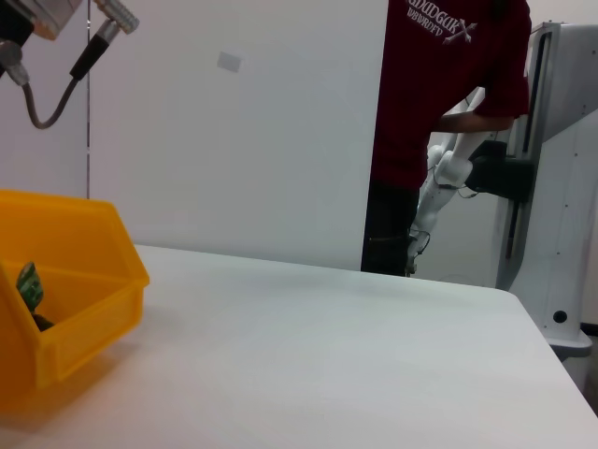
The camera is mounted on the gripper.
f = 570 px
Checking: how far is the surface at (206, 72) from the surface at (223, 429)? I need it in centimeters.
about 52.9 centimetres
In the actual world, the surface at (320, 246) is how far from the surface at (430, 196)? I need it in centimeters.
about 115.3 centimetres
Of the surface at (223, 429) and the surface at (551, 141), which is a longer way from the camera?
the surface at (551, 141)
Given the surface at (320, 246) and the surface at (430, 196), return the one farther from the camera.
the surface at (430, 196)
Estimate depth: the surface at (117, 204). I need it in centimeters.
about 82.8 centimetres
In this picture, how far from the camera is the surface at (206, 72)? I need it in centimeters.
about 77.1 centimetres
